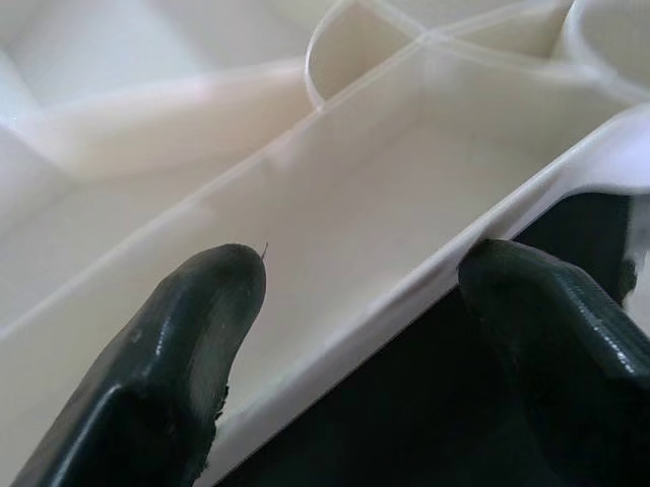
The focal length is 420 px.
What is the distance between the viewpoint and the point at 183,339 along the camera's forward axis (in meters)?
0.062

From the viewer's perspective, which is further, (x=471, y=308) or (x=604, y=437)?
(x=471, y=308)

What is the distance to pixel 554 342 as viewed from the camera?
66mm

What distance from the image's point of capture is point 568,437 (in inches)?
2.51

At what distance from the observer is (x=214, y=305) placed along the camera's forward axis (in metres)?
0.072

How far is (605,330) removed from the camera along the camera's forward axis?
60 mm

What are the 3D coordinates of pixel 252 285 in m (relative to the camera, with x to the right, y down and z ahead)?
(-0.017, 0.010, 0.092)

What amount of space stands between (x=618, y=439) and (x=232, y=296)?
66mm

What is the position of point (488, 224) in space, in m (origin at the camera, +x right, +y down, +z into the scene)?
(0.038, -0.004, 0.098)

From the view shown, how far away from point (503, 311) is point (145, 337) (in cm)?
6.6

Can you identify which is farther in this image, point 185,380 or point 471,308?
point 471,308

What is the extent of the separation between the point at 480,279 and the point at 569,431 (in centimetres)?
3.4

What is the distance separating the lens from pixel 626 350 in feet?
0.188

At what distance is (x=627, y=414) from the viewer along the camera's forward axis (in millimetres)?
55

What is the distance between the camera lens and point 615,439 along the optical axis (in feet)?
0.186

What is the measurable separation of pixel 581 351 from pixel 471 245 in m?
0.036

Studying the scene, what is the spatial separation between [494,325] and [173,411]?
2.52 inches

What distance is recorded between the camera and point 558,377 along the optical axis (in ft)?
0.213

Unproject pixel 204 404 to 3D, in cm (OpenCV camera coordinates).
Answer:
(-2.0, 2.7, 6.6)
